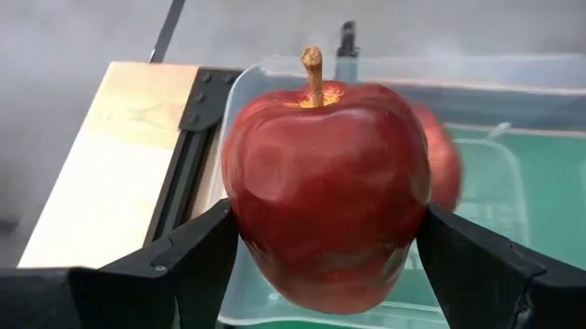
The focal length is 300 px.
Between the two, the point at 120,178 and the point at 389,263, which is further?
the point at 120,178

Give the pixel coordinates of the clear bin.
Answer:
(495,191)

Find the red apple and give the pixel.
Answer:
(326, 183)

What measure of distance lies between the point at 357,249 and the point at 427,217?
3.0cm

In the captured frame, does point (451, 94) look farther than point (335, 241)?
Yes

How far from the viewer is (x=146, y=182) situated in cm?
27.5

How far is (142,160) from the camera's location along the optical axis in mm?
284

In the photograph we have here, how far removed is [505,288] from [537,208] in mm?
183

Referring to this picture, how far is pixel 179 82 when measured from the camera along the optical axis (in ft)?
1.023

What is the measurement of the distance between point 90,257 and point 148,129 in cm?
12.8

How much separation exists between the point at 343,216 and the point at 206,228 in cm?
3.9

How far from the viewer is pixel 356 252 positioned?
8.4 centimetres

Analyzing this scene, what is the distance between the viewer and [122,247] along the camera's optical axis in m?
0.256

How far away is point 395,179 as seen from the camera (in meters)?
0.078

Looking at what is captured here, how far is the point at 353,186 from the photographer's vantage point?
0.076 meters

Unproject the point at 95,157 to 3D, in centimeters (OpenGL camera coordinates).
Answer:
(-20.1, 1.0, -29.6)

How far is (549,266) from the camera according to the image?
0.061 metres

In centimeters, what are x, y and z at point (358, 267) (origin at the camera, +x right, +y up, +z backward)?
(1.8, -2.9, -8.7)
